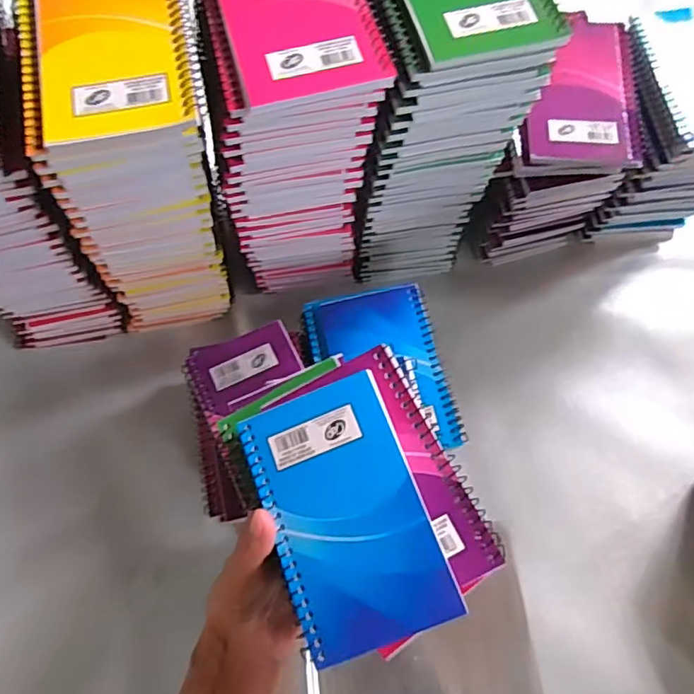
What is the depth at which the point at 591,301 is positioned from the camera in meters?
0.553

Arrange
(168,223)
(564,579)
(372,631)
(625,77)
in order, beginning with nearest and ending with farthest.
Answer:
1. (372,631)
2. (168,223)
3. (625,77)
4. (564,579)

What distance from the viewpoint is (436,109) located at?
1.092 feet

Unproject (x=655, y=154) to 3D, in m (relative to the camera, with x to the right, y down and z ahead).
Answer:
(0.253, -0.159, 0.458)

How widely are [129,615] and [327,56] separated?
1.498 feet

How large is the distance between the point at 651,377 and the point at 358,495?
373 mm

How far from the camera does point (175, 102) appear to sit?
0.948ft

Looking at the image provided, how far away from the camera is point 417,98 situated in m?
0.320

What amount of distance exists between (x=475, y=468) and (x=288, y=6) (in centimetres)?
39.3

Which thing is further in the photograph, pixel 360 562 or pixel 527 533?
pixel 527 533

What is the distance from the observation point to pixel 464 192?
42.6 centimetres

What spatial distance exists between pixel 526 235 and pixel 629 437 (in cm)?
20.9

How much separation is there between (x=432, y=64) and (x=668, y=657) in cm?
48.4

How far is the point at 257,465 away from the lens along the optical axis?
310mm

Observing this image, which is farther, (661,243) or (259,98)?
(661,243)

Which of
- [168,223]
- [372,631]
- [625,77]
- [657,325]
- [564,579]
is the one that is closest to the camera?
[372,631]

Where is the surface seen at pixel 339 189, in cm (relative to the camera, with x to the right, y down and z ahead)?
(-0.5, -11.3, 38.8)

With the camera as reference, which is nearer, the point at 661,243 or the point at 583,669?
the point at 583,669

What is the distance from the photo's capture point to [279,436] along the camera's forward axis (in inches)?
12.23

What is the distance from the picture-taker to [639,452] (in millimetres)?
515

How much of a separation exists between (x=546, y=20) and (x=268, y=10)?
15.8 centimetres

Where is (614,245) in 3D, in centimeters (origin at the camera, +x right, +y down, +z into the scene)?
(27.7, -10.6, 58.0)

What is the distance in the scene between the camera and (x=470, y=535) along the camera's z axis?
293 millimetres
